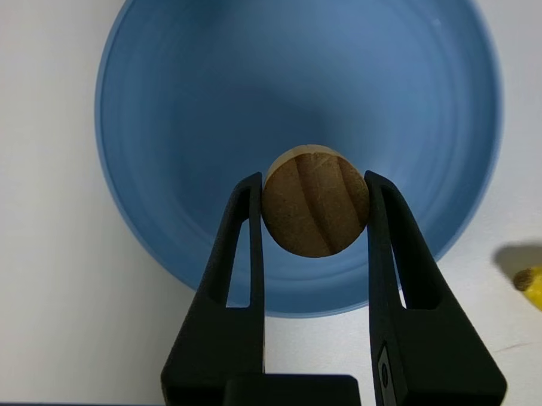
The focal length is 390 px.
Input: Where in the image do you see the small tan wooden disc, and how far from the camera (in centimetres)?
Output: (315,205), 12 centimeters
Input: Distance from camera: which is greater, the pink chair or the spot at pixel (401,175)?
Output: no pink chair visible
